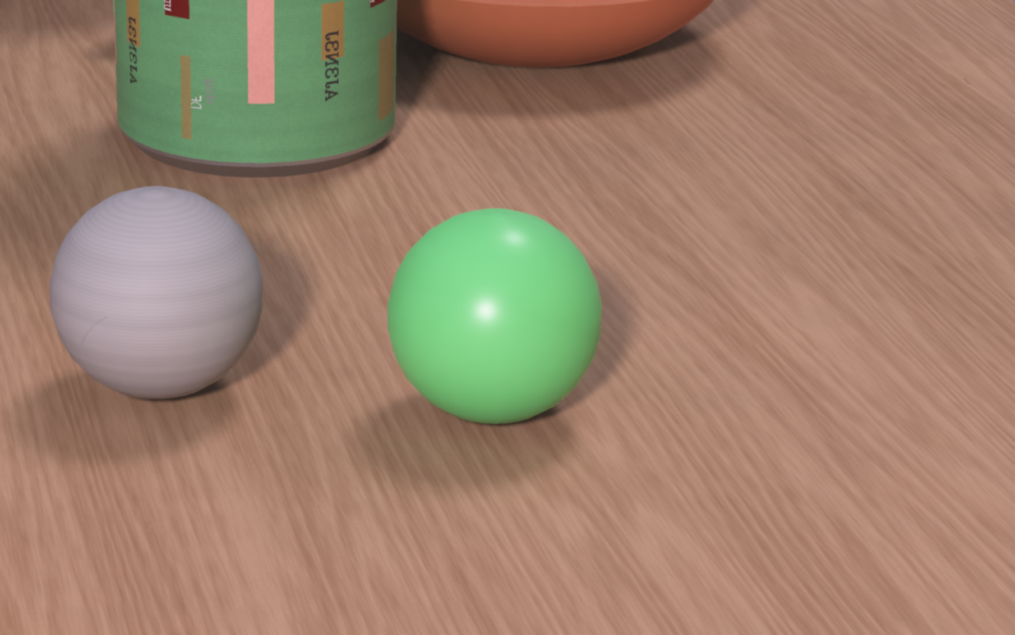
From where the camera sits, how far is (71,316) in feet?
1.65

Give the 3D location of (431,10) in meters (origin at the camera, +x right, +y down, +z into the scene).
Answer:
(-0.019, -0.077, 0.690)

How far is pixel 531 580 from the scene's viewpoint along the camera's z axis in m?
0.46

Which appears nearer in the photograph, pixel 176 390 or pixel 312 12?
pixel 176 390

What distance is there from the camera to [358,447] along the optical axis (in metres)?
0.51

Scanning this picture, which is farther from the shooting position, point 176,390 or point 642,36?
point 642,36

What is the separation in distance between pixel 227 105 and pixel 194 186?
0.066 ft

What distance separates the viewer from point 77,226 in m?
0.51

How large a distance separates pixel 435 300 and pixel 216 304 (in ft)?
0.13

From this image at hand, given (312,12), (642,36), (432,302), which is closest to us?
(432,302)

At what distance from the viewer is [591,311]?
50.3 centimetres

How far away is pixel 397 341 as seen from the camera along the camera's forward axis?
504 mm

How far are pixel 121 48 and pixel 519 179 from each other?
0.318 ft

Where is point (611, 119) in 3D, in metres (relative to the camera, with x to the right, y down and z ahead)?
(0.026, -0.049, 0.680)

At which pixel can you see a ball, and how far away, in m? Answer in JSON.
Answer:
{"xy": [494, 316], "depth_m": 0.492}

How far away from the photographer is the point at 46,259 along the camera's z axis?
585mm

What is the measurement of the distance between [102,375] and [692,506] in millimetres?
112

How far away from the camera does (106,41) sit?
2.388ft
